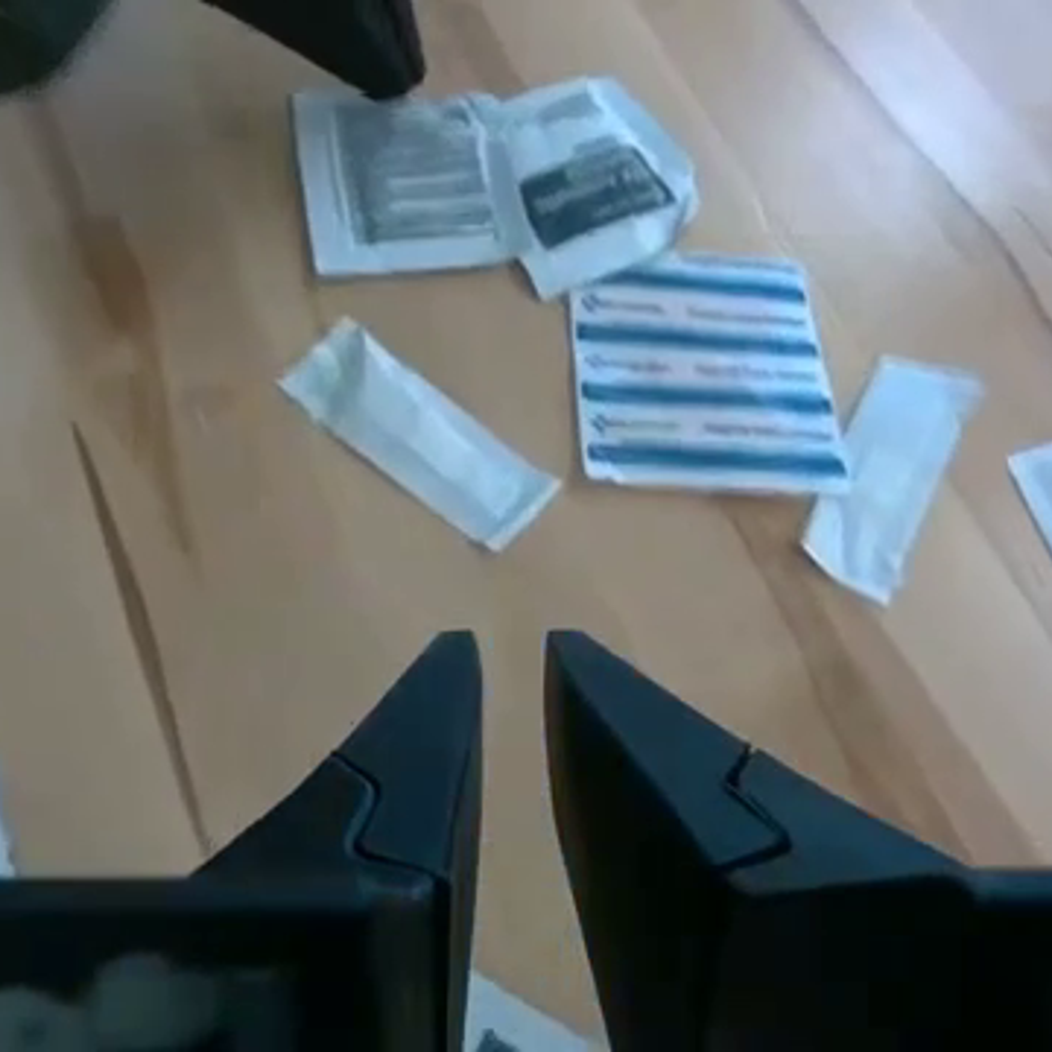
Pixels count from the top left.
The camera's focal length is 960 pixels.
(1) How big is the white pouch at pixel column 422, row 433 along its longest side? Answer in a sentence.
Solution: The estimated length of the white pouch at pixel column 422, row 433 is 60 millimetres.
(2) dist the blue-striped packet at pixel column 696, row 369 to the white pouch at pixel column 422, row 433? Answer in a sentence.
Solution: In the real scene, the blue-striped packet at pixel column 696, row 369 and the white pouch at pixel column 422, row 433 are separated by 66 millimetres, point to point.
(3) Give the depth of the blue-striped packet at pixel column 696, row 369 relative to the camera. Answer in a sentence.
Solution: By my estimate, the blue-striped packet at pixel column 696, row 369 is 216 millimetres from the camera.
